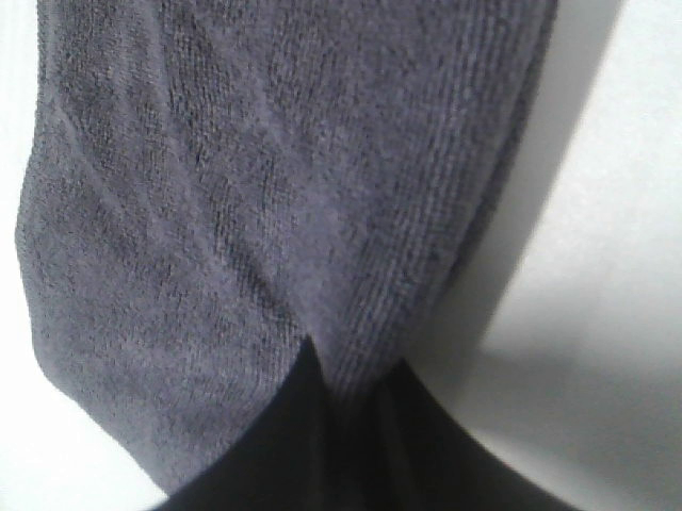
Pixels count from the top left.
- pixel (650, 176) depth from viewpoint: 68 mm
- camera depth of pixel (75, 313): 160 mm
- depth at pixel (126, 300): 144 mm
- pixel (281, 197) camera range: 102 mm
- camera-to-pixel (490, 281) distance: 85 mm
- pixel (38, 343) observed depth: 179 mm
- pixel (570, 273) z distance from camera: 76 mm
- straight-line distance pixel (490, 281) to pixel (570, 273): 13 mm
